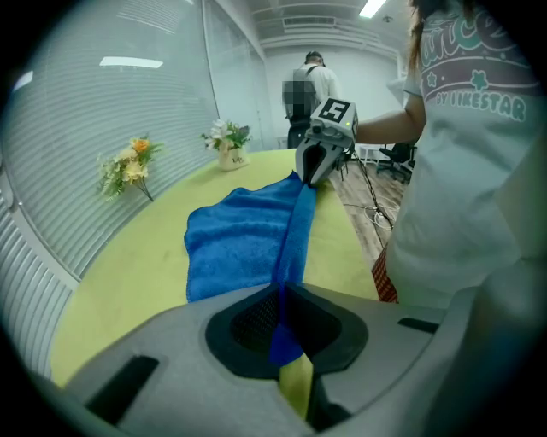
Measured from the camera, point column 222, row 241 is 171 millimeters away.
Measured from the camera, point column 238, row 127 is 416 millimeters away.
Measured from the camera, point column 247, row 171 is 424 millimeters away.
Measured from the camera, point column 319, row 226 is 180 millimeters away.
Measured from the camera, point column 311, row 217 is 186 millimeters away.
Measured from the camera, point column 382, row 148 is 1996 millimeters away.
